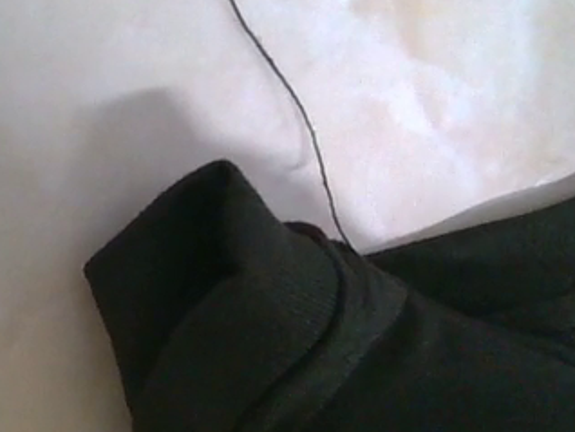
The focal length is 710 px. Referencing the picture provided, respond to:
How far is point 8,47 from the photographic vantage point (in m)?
0.065

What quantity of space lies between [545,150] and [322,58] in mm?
55

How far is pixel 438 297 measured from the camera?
0.111 metres

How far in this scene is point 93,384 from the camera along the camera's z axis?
79mm

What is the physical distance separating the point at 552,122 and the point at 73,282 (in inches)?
3.51

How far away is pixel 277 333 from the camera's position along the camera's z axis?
0.075 metres

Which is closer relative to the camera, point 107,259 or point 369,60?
point 107,259

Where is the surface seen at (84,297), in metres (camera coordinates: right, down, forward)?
(-0.022, 0.009, 0.076)

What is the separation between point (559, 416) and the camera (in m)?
0.119

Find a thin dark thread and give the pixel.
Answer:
[282,80]

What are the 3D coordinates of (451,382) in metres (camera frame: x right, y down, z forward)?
(0.023, 0.024, 0.104)

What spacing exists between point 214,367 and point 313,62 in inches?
1.58

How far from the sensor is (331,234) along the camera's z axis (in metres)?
0.099

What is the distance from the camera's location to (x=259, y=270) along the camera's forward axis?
74mm

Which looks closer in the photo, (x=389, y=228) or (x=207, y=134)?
(x=207, y=134)

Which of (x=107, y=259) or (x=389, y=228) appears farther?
(x=389, y=228)

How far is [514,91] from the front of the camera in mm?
119
